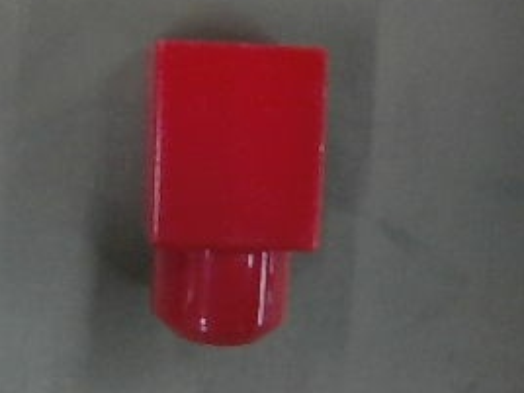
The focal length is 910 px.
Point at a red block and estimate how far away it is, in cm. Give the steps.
Pixel: (235, 163)
Edge pixels: (229, 342), (241, 43)
Span in the image = √((241 − 229)² + (342 − 43)²) = 299 px
Real span ≈ 5.6 cm
Distance = focal length × real span / span in the image = 910 × 5.6 / 299 = 17.0 cm
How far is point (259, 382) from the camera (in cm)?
20.0
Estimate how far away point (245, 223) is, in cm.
16.3
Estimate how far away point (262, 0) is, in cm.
19.4
